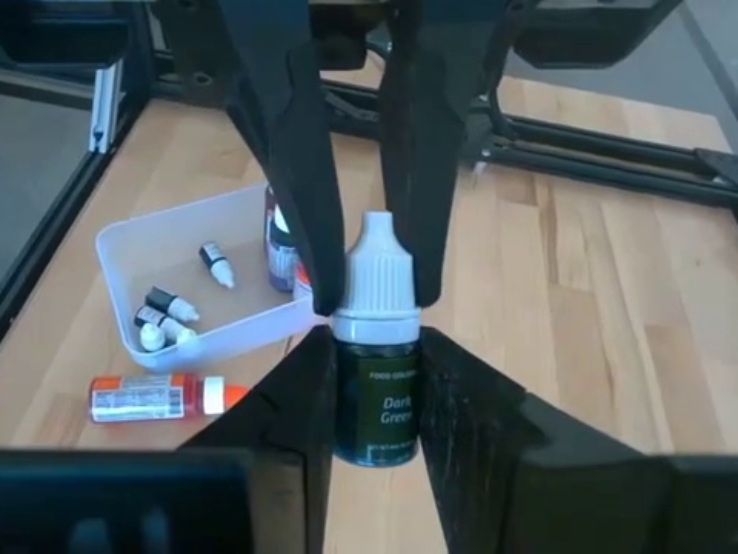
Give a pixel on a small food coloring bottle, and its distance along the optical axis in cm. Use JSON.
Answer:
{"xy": [380, 403], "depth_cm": 9.6}

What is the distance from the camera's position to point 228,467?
0.120 ft

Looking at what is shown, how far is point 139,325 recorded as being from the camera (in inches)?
15.66

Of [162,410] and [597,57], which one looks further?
[162,410]

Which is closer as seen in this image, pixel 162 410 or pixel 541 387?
pixel 162 410

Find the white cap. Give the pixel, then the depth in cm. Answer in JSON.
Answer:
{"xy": [377, 276], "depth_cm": 9.8}

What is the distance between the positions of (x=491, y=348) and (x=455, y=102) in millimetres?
386

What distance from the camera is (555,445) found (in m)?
0.06

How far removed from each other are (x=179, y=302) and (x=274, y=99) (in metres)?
0.35

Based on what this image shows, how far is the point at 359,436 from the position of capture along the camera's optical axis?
0.10 m

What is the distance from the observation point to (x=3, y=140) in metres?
1.58

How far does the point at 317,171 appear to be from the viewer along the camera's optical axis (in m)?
0.10

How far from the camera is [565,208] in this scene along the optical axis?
59.1 cm

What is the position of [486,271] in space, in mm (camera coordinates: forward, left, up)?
(518, -117, 5)

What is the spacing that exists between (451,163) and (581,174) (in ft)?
1.90

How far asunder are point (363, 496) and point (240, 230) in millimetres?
264

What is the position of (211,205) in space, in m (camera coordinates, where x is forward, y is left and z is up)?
(0.433, 0.140, 0.063)

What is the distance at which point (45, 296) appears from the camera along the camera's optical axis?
0.42 m

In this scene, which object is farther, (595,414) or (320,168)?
(595,414)
